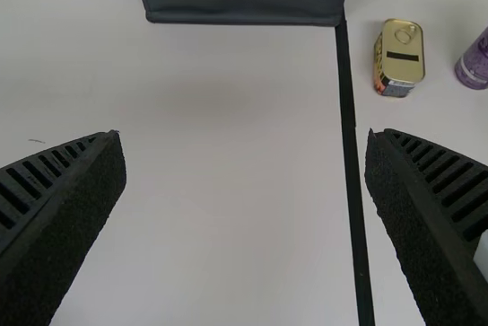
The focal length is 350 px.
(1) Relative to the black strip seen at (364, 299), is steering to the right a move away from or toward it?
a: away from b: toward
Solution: b
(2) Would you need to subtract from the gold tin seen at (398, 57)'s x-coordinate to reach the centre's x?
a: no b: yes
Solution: b
